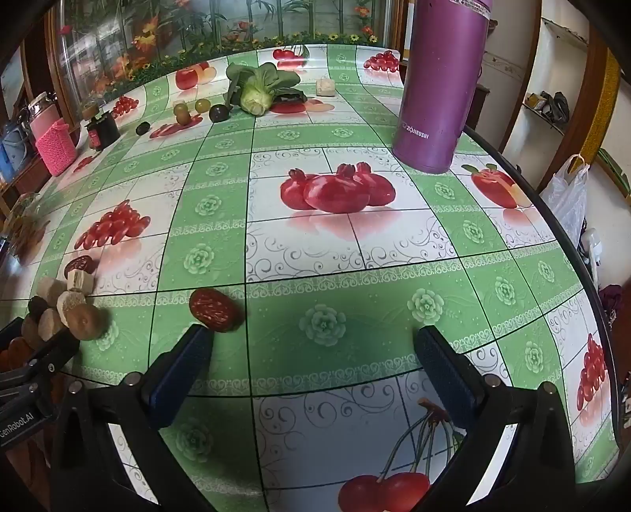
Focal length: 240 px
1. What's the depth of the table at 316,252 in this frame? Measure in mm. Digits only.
142
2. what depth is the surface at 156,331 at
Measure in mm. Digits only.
109
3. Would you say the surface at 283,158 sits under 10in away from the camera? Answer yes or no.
yes
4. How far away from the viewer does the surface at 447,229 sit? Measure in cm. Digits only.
15.6
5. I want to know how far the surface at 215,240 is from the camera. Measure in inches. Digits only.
5.8
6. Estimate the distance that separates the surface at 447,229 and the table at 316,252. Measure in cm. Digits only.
9.8
